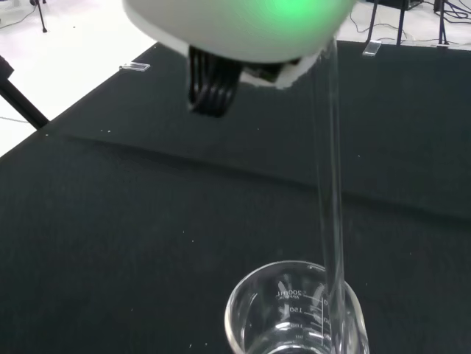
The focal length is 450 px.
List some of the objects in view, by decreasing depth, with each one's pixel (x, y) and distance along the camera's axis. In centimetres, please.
black tripod: [10, 94]; 56.8 cm
clear glass beaker: [282, 307]; 26.7 cm

